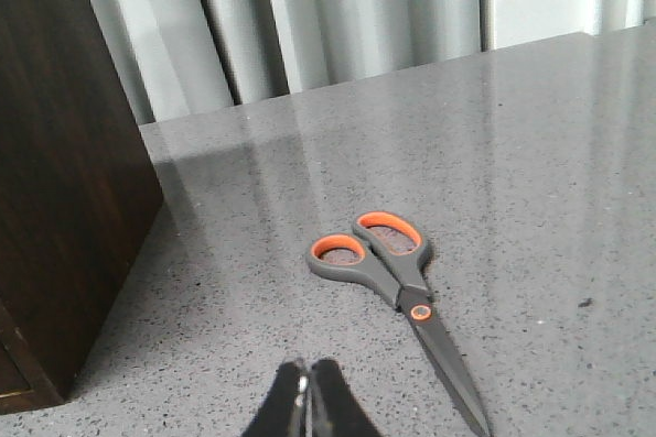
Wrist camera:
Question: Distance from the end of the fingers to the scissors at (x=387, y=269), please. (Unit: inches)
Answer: Distance is 9.1 inches.

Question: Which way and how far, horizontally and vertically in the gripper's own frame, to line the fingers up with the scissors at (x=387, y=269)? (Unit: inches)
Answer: It's 2.1 inches right and 2.3 inches down.

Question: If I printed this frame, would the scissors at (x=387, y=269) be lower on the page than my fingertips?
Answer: No.

